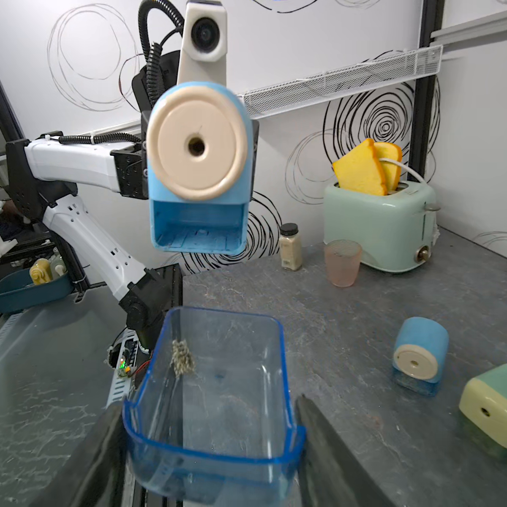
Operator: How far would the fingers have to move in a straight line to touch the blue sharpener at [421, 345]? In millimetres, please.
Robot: 396 millimeters.
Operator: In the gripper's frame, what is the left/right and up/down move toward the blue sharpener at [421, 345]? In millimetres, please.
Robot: Right: 274 millimeters and down: 181 millimeters.
